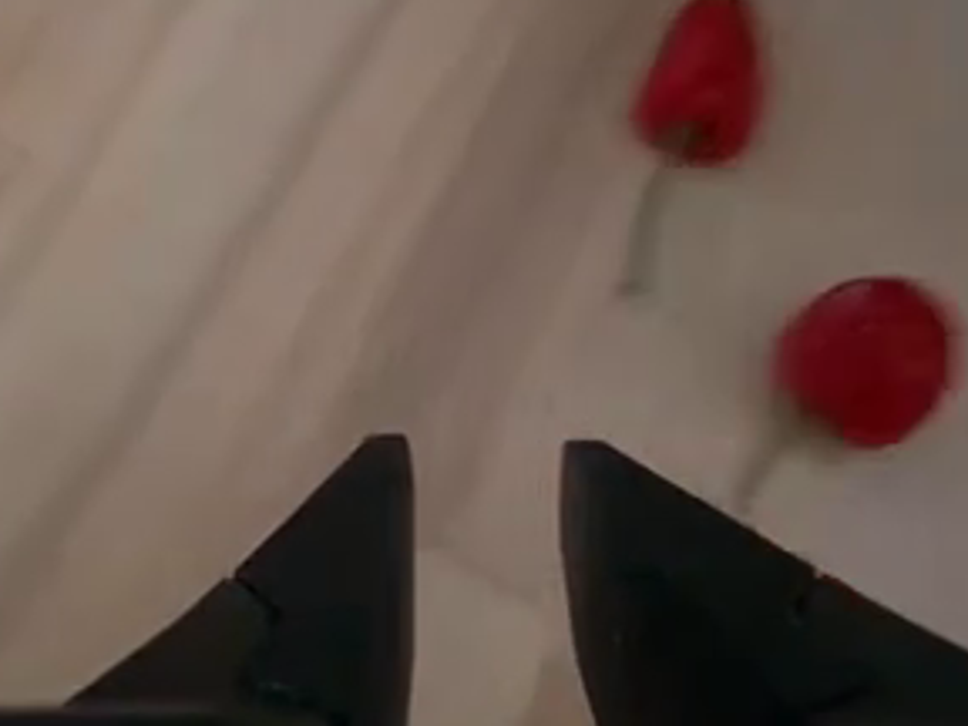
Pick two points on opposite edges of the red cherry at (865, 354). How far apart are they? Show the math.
Actual size ~ 2.4 cm
Endpoints: (810, 299), (926, 415)
Size in the image = sqrt((926 - 810)**2 + (415 - 299)**2) = 164 px
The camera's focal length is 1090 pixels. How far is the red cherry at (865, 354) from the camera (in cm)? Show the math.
Distance = focal length * actual size / size in the image = 1090 * 2.4 / 164 = 16.0 cm
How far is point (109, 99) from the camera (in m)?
0.19
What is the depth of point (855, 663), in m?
0.06
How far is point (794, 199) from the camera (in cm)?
18.9
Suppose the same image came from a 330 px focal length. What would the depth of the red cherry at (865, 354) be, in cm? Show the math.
Distance = focal length * actual size / size in the image = 330 * 2.4 / 164 = 4.8 cm
